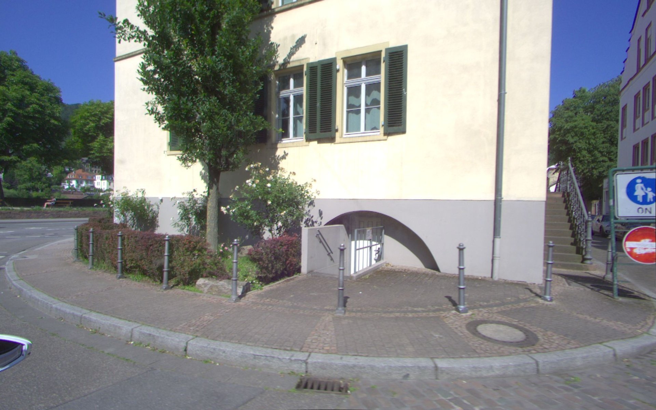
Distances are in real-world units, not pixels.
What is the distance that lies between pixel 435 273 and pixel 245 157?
5.04m

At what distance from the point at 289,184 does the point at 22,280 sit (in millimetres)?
5613

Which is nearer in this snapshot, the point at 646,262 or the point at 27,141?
the point at 646,262

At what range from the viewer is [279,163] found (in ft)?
29.3

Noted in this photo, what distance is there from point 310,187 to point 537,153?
4.77m

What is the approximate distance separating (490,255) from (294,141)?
5.34 meters

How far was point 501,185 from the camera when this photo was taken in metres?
6.44

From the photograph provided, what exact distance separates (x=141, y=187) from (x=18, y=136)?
104 ft

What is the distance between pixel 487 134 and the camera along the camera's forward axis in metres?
6.66

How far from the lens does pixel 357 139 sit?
25.9 feet

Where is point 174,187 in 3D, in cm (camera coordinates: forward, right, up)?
(1089, -500, 75)

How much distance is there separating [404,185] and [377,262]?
2.05 meters

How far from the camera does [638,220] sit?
18.4 ft

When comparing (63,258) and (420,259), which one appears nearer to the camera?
(420,259)

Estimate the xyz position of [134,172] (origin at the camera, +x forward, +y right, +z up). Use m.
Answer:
(11.95, -6.92, 1.33)

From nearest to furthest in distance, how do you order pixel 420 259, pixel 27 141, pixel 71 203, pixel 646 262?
1. pixel 646 262
2. pixel 420 259
3. pixel 71 203
4. pixel 27 141

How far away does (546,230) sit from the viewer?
243 inches

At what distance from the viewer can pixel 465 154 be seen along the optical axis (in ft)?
22.5

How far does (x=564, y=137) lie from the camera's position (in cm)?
4391

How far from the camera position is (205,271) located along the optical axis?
6.68 meters

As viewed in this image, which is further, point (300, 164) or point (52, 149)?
point (52, 149)

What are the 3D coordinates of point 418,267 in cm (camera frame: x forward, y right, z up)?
(772, 206, -125)

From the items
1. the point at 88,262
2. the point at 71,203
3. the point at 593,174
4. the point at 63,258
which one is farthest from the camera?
the point at 593,174
